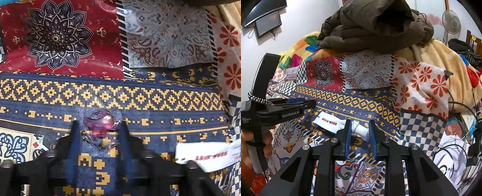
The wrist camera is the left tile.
Tell me how far it is between the crumpled pink wrapper at (102, 124) and the patterned bedspread at (104, 97). Report lengths in centimeters.
About 2.8 centimetres, straight-line.

how far away is the patterned bedspread at (104, 97) from the camera in this shot
Report lengths in centimeters.
Roughly 14.3 centimetres.

What's the distance from my viewpoint to the spot at (0, 115)? Report lengths in centimeters.
Approximately 11.2 centimetres.

What depth would a depth sensor at the camera report for the spot at (200, 109)? Report lengths in centimeters.
Close to 15.7 centimetres.

I want the one farther from the camera, the spot at (185, 44) or the spot at (9, 76).
The spot at (185, 44) is the farther one.

Please tell me the depth of the spot at (172, 151) as seen from the camera. Report lengths in centimeters.
Maybe 13.0 centimetres.

